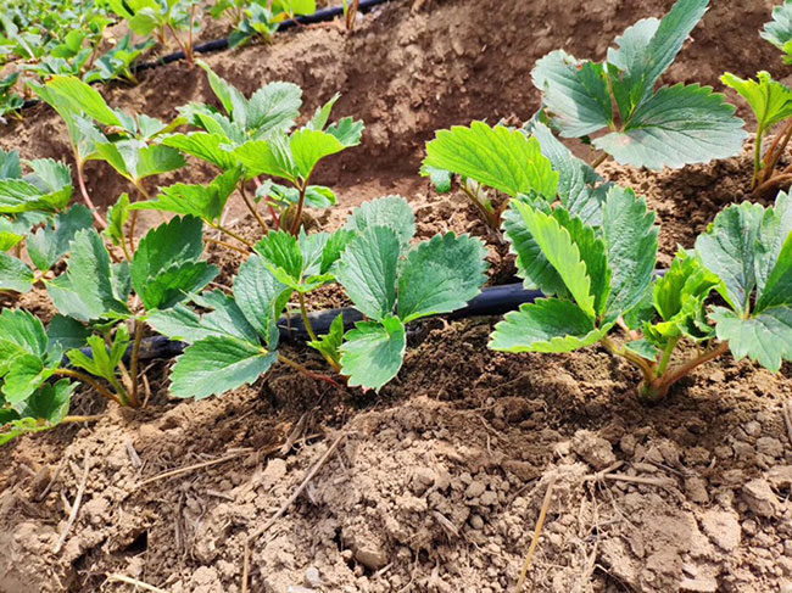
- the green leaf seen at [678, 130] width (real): 0.057 m
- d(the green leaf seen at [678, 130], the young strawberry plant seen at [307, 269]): 0.292 m
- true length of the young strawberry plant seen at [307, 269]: 0.235 m
